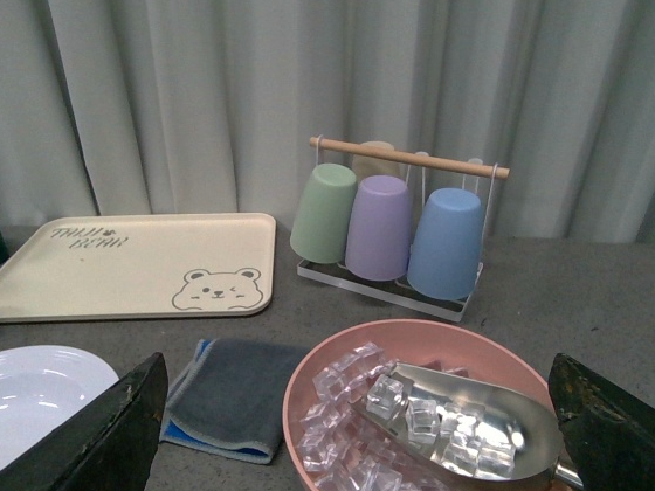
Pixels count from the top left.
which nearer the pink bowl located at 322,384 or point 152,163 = pink bowl located at 322,384
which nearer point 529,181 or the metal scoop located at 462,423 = metal scoop located at 462,423
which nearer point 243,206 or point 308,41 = point 308,41
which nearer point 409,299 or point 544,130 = point 409,299
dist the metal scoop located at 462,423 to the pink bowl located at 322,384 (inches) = 4
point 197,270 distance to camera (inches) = 26
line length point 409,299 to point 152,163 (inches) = 18
